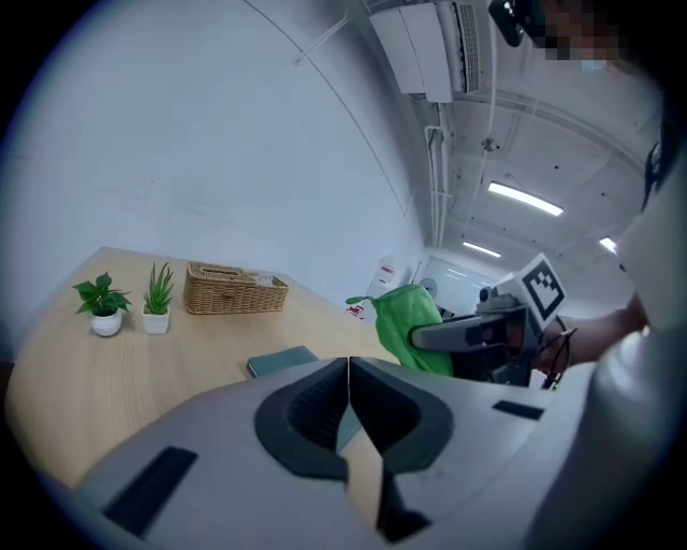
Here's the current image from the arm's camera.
Of the two, the notebook at x=281, y=363 and point x=470, y=244, which one is farther back?
A: point x=470, y=244
B: the notebook at x=281, y=363
-> A
Of the two, point x=436, y=191 and point x=449, y=174, which one is farther back?
A: point x=436, y=191
B: point x=449, y=174
-> A
Of the two, point x=449, y=309 and point x=312, y=316, which one is farther back?
A: point x=449, y=309
B: point x=312, y=316
-> A
Of the two, point x=223, y=346 and point x=291, y=291, which one is farther back?
A: point x=291, y=291
B: point x=223, y=346
-> A
I'm wondering how far point x=312, y=316 is from the notebook at x=281, y=363.
A: 0.16 metres
B: 0.31 metres
-> B
